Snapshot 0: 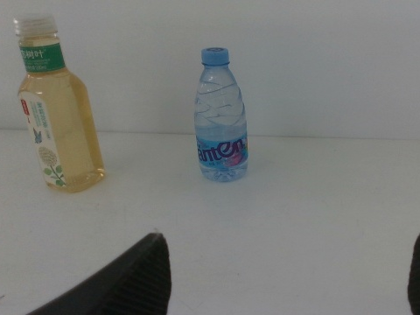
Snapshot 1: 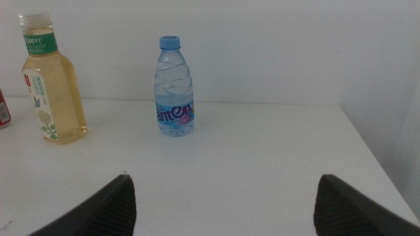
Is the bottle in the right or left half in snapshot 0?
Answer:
left
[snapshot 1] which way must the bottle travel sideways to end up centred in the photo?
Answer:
right
